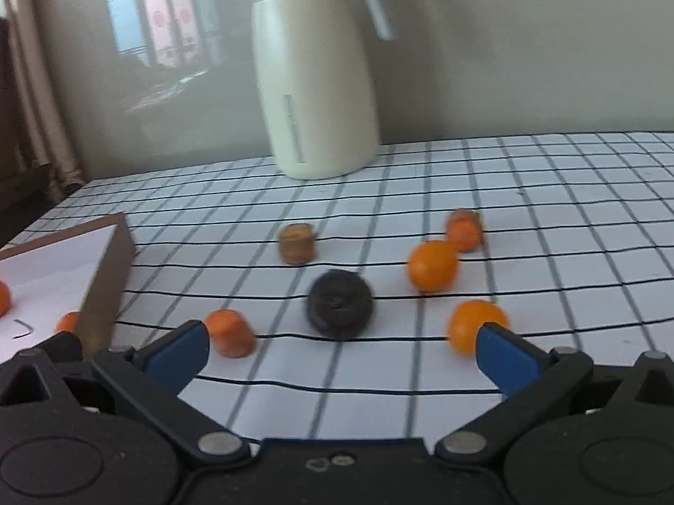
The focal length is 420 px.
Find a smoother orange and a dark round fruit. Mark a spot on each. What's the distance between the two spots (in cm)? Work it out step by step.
Smoother orange: at (463, 224), depth ≈ 29.2 cm
Dark round fruit: at (340, 297), depth ≈ 24.2 cm
Gap across the image ≈ 9.8 cm
Depth gap = 29.2 − 24.2 = 5.0 cm
Straight-line distance = √(gap across the image² + depth gap²) = √(9.8² + 5.0²) = 11.0 cm
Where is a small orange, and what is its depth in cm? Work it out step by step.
Location: (432, 265)
Edge pixels: (406, 266), (457, 266)
Size in pixels = 457 − 406 = 51 px
True size ≈ 3.3 cm
Distance from the camera = focal length × true size / size in pixels = 420 × 3.3 / 51 = 27.2 cm
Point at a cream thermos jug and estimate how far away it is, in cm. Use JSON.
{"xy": [312, 69], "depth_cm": 41.7}
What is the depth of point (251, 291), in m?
0.305
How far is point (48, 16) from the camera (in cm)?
56.5
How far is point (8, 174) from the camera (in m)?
0.581
